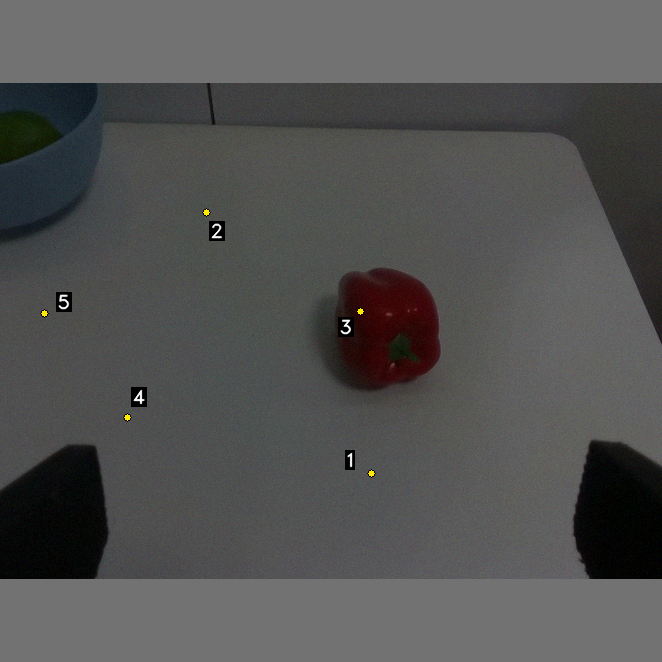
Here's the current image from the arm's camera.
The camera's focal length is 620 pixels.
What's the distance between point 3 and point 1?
10.8 centimeters.
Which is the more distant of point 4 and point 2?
Point 2.
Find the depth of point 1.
41.1 centimeters.
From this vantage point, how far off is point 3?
42.6 centimeters.
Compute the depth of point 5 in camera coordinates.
49.0 centimeters.
